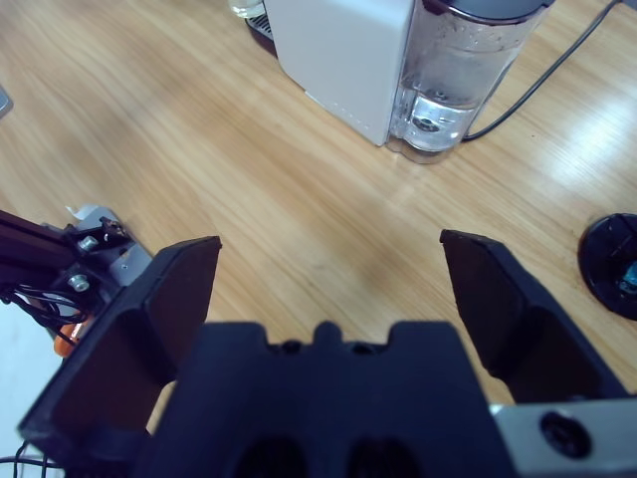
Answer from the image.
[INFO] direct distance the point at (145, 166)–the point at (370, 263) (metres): 0.298
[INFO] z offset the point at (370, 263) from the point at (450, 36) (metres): 0.117
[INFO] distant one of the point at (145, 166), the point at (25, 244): point at (145, 166)
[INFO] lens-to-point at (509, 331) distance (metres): 0.079
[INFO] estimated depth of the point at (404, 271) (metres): 0.310
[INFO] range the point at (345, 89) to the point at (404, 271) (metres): 0.202
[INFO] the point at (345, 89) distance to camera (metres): 0.312
